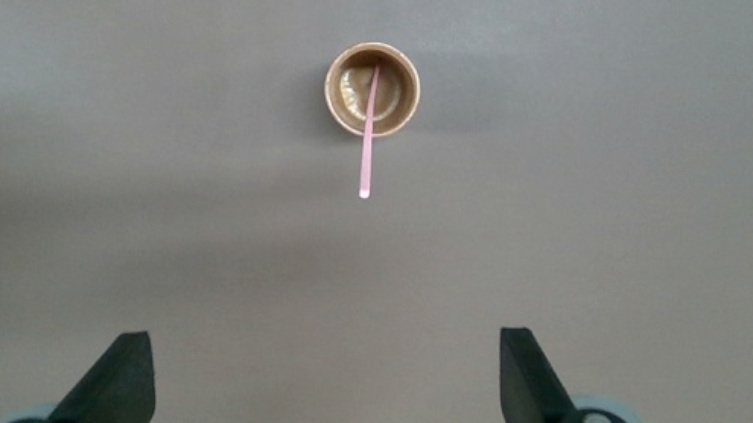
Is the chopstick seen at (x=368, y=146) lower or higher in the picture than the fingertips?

Higher.

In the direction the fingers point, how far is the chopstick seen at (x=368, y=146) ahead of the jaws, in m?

0.310 m.

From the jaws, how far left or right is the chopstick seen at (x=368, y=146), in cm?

Right: 1.6 cm.

